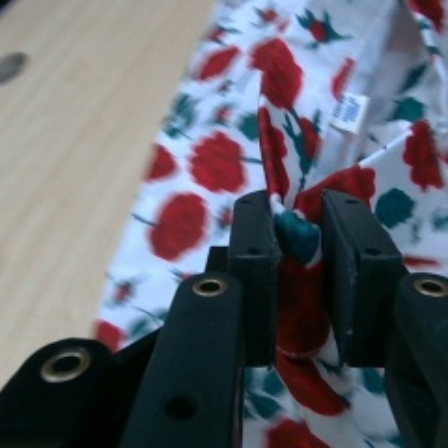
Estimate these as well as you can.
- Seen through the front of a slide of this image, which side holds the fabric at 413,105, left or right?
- Right
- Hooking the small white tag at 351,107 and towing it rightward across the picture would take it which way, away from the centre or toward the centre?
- Away from the centre
